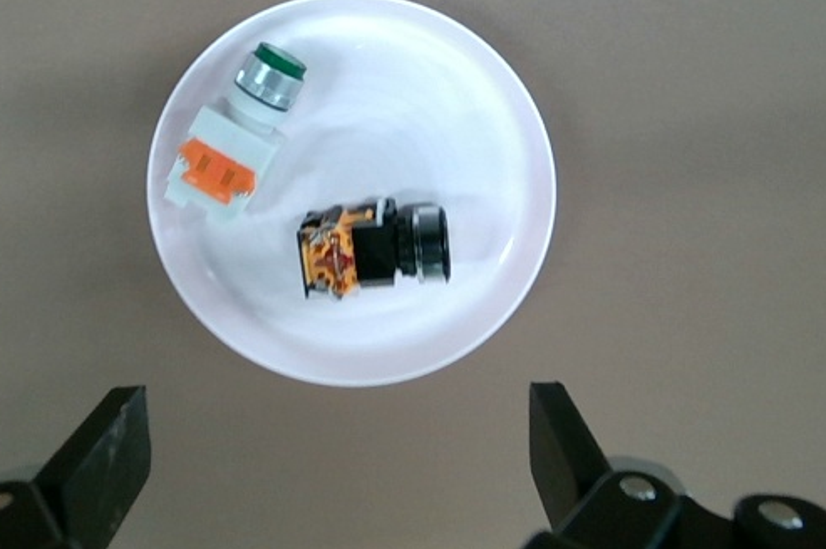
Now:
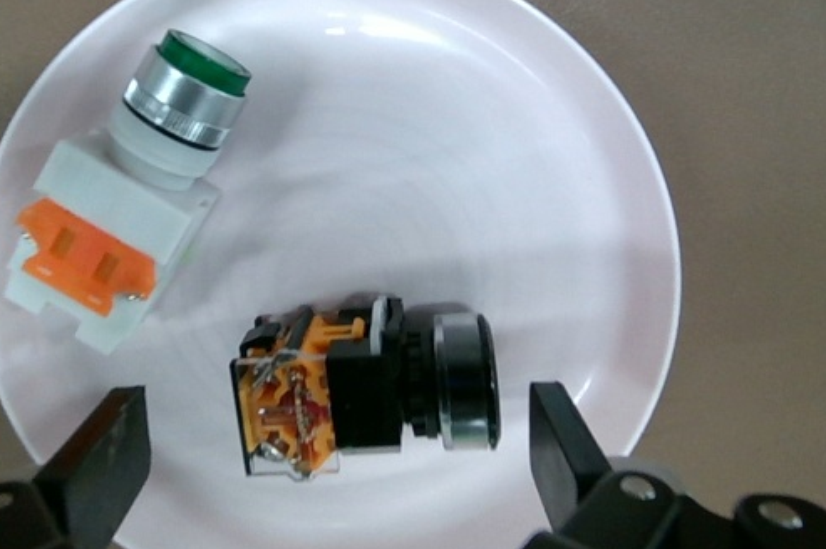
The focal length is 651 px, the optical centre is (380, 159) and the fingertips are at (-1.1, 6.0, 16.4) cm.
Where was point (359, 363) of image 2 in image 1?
[370, 230]
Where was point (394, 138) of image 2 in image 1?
[391, 104]
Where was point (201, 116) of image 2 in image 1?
[280, 91]
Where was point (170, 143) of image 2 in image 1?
[263, 107]
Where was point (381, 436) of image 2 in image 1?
[384, 273]
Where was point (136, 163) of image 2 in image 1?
[244, 118]
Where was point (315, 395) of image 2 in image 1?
[345, 250]
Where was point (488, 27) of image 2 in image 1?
[444, 40]
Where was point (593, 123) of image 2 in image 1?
[506, 95]
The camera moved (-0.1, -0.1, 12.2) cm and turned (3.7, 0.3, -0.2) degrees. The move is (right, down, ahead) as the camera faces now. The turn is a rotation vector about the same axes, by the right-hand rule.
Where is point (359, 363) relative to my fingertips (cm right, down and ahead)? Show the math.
Same point in image 1: (370, 230)
Lens distortion: small
Corrected for the turn = (370, 230) rotated by (-3.7, -0.3, 0.2) degrees = (366, 273)
Parallax in y = 273 - 363 = -90 px
Pixels from centre = 273 - 159 = 114 px
Depth = (focal length * move down - pixels from centre * move ahead) / parallax = (651 * (-0.1) - 114 * 12.2) / (-90) = (-65.1 - 1390.8) / (-90) = -1455.9 / (-90) = 16.2 cm
Right of the camera = (x - centre x) * depth / focal length = (359 - 380) * 16.2 / 651 = -0.5 cm
Down from the camera = (y - centre y) * depth / focal length = (363 - 159) * 16.2 / 651 = 5.1 cm
Offset = (right, down, depth) - fingertips = (-0.5, 5.1, 16.2) - (-1.1, 6.0, 16.4) = (0.6, -0.9, -0.2) cm
If I closed now, would that point be between the fingertips? yes
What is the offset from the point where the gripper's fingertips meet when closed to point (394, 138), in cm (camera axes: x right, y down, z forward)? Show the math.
Same point in image 1: (391, 104)
Lens distortion: small
Corrected for the turn = (391, 104) rotated by (-3.7, -0.3, 0.2) degrees = (388, 146)
Parallax in y = 146 - 138 = 8 px, too small to triangulate
Depth ~ 17.6 cm
Right of the camera = (x - centre x) * depth / focal length = (394 - 380) * 17.6 / 651 = 0.4 cm
Down from the camera = (y - centre y) * depth / focal length = (138 - 159) * 17.6 / 651 = -0.6 cm
Offset = (right, down, depth) - fingertips = (0.4, -0.6, 17.6) - (-1.1, 6.0, 16.4) = (1.5, -6.6, 1.2) cm
If I closed now, would that point be between the fingertips? no
